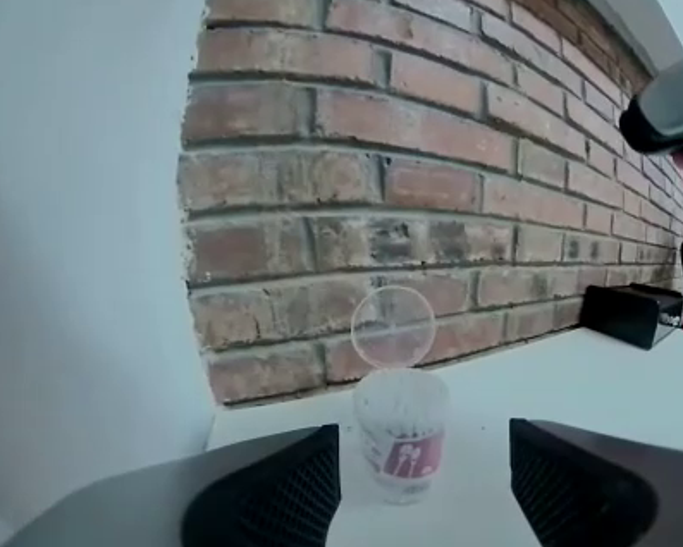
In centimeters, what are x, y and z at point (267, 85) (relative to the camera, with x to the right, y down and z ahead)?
(-7.2, -16.0, 20.9)

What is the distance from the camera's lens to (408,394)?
128 mm

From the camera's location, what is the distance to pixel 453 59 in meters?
0.231

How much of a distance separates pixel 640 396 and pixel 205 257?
45.8cm

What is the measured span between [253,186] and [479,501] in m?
0.284

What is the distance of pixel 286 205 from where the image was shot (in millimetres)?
228

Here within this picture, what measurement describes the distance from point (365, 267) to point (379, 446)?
0.161 metres

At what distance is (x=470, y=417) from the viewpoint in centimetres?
18.9

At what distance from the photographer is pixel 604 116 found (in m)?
0.286

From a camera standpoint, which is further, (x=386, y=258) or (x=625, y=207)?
(x=625, y=207)

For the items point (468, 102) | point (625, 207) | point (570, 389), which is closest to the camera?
point (570, 389)

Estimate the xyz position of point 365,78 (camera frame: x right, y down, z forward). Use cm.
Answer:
(1.2, -18.5, 22.1)

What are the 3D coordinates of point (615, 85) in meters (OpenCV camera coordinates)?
(0.512, -0.424, 0.281)

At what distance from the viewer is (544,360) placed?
255mm

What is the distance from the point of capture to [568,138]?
0.276 metres

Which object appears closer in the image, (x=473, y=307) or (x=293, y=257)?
(x=293, y=257)

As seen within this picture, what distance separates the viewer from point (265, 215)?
22.6cm

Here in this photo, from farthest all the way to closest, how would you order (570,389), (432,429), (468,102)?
(468,102)
(570,389)
(432,429)

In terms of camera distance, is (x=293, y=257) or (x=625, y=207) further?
(x=625, y=207)

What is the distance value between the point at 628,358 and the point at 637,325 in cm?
7.1

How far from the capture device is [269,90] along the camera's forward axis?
21.0 centimetres

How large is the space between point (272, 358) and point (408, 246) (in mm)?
168

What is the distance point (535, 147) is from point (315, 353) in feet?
1.224
